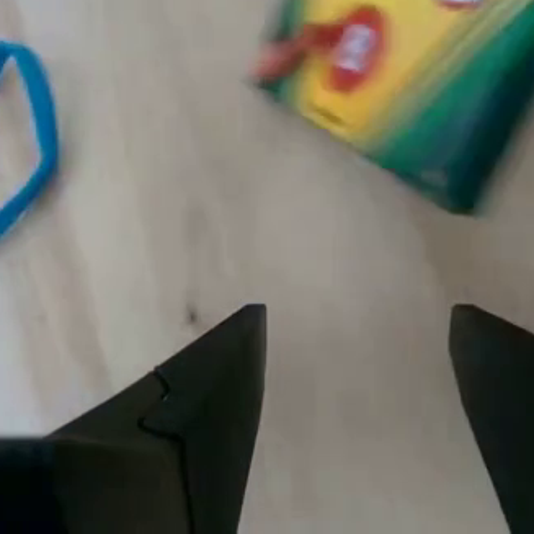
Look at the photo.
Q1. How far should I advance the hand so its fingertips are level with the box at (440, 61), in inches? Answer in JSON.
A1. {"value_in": 0.3}

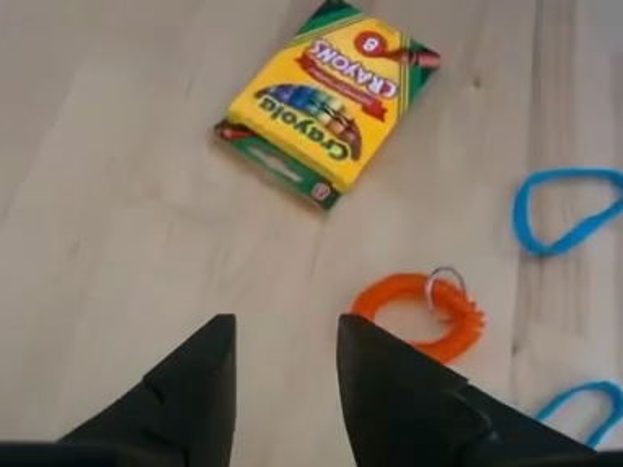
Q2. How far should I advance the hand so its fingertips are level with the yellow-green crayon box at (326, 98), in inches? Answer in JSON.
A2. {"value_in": 7.0}

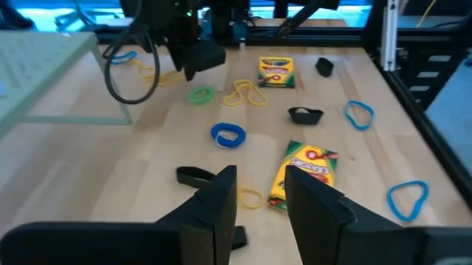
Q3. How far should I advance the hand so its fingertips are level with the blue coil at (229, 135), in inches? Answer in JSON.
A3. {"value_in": 10.4}

